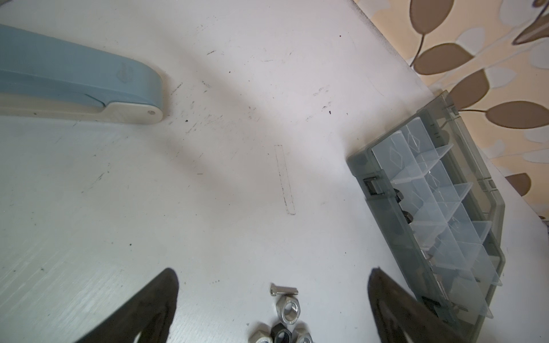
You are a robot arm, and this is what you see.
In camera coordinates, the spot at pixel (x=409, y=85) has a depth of 43.2 cm.
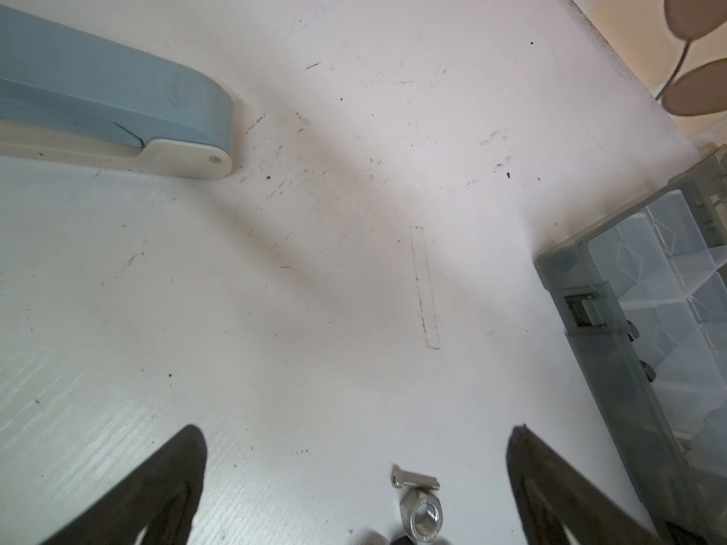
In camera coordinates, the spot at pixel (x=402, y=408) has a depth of 21.0 cm.
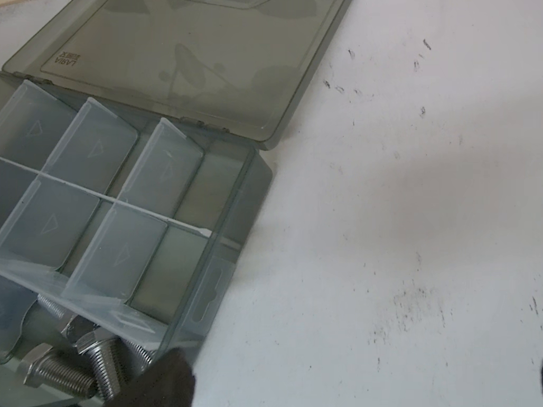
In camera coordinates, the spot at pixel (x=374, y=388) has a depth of 23.2 cm.
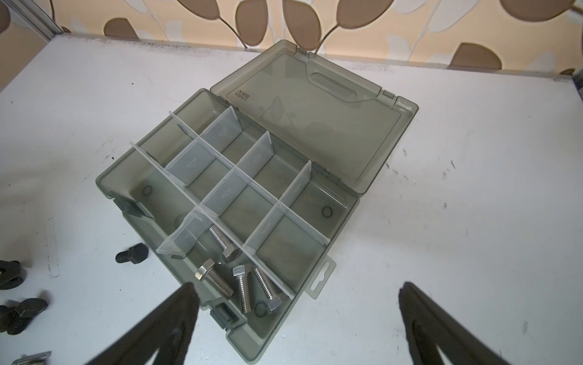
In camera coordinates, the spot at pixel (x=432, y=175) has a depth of 30.8 cm.
